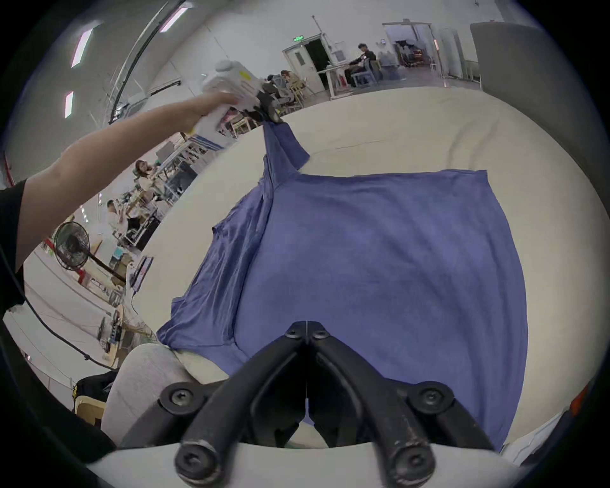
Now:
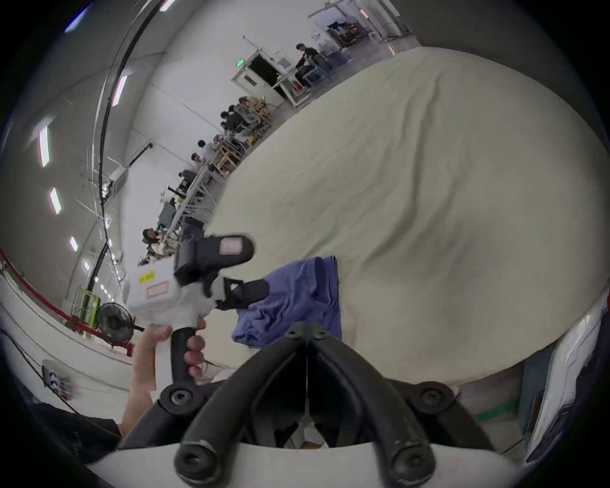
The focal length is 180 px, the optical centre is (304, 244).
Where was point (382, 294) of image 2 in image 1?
[381, 334]
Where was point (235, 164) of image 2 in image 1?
[251, 129]
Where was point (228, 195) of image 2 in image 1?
[231, 152]
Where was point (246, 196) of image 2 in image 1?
[248, 157]
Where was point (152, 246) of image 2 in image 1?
[139, 179]
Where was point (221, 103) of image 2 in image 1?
[263, 68]
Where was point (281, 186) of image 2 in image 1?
hidden
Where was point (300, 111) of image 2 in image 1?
[339, 99]
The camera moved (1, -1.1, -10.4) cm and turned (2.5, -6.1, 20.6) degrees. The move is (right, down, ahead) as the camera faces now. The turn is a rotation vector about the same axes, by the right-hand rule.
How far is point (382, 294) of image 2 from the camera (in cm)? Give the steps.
Match in image 1: (381, 334)
Lens distortion: too large to triangulate
Depth ≈ 26.0 cm
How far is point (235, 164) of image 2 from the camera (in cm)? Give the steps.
Match in image 1: (251, 129)
Lens distortion: too large to triangulate
Depth ≈ 463.6 cm
